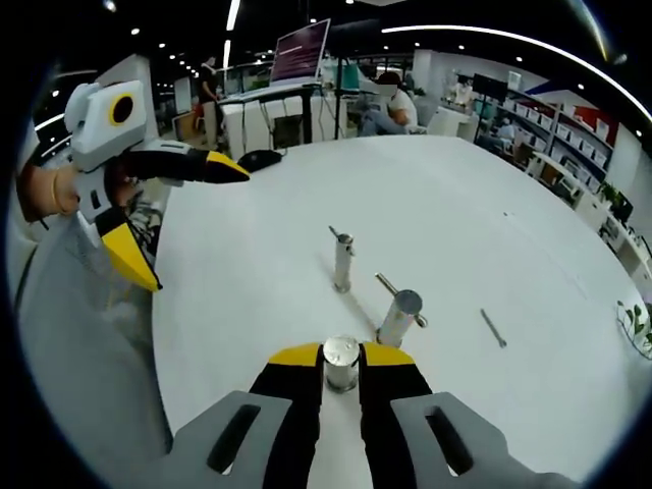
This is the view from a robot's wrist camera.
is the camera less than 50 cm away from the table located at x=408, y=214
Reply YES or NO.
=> YES
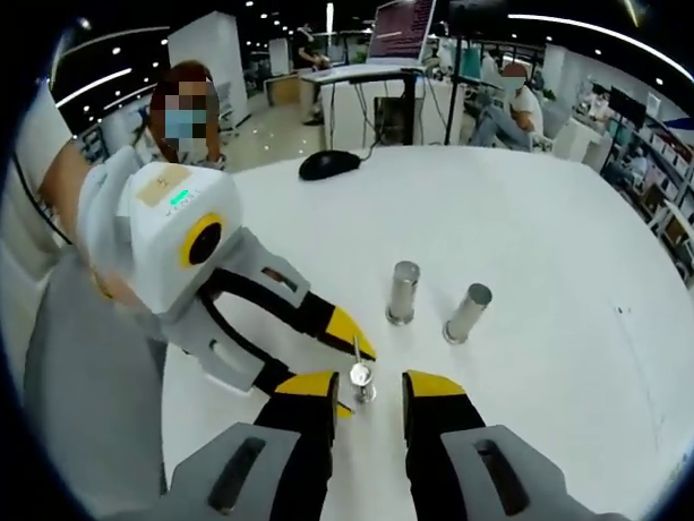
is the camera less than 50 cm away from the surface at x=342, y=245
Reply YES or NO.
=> YES
